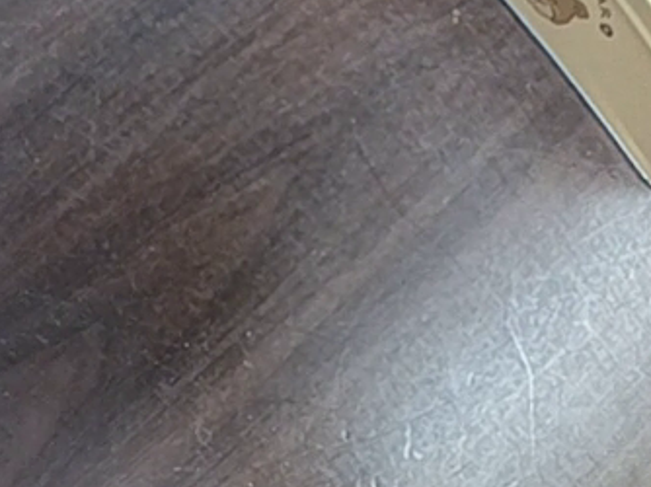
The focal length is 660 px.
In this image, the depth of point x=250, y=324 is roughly 7.5 inches.
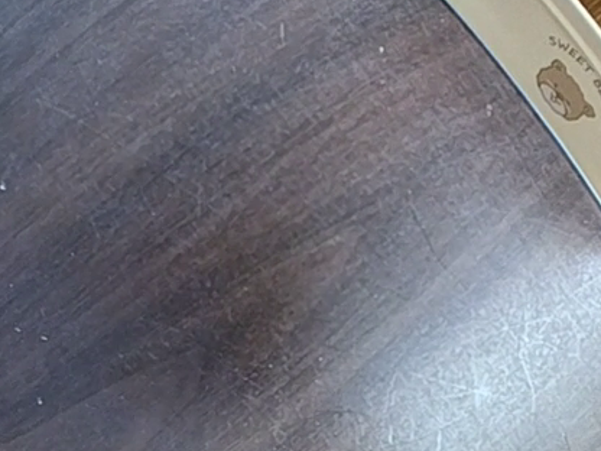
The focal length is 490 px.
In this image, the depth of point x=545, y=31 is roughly 5.8 inches.
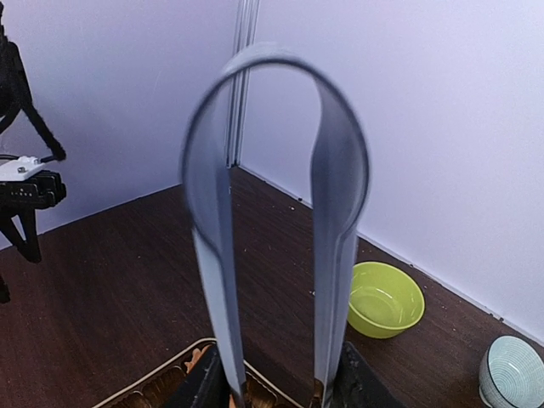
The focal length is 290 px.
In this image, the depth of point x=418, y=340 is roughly 12.9 inches.
